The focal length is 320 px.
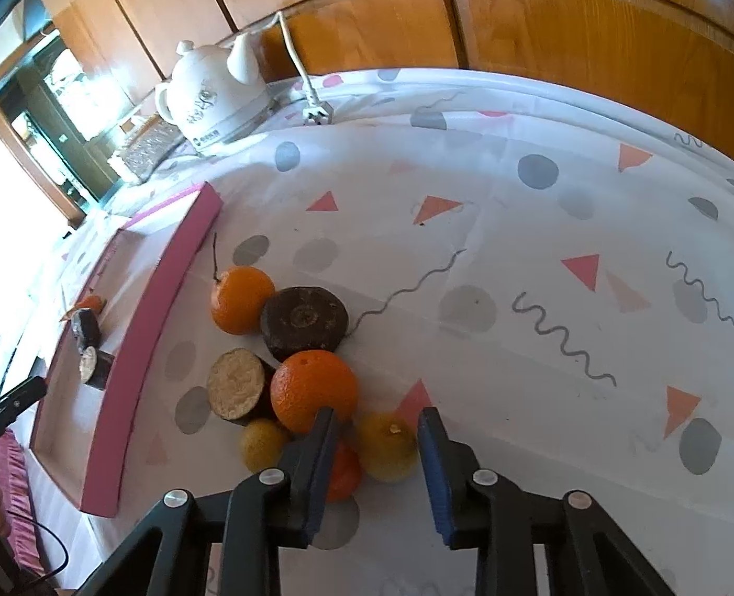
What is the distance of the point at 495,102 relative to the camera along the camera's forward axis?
25.1cm

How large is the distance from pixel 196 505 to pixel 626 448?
0.165 meters

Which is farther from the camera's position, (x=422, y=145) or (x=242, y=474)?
(x=422, y=145)

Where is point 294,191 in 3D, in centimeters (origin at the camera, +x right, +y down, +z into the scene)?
(-6.2, -9.2, 25.9)

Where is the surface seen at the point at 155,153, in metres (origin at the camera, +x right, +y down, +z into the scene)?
(-0.451, -0.323, 0.532)

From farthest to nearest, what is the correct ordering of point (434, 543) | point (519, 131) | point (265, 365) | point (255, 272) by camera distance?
point (519, 131) → point (255, 272) → point (265, 365) → point (434, 543)

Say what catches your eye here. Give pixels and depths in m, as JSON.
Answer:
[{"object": "small yellow fruit", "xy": [264, 441], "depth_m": 0.123}, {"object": "dark disc", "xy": [303, 321], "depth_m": 0.154}, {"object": "patterned cloth", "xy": [568, 279], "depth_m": 0.152}, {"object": "yellowish citrus", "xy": [387, 452], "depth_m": 0.112}]

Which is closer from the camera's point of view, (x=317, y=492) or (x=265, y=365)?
(x=317, y=492)

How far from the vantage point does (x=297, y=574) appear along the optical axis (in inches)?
3.99

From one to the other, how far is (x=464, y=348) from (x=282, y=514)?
11.2cm

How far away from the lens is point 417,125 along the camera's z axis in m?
0.237

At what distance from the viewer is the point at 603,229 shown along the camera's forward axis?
162mm

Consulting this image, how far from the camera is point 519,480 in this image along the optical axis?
0.106m

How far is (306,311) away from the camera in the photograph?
0.158 m

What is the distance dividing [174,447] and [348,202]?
0.204 m

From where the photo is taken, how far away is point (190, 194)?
28.5 cm

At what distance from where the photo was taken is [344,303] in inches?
7.11

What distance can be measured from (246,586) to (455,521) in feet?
0.159
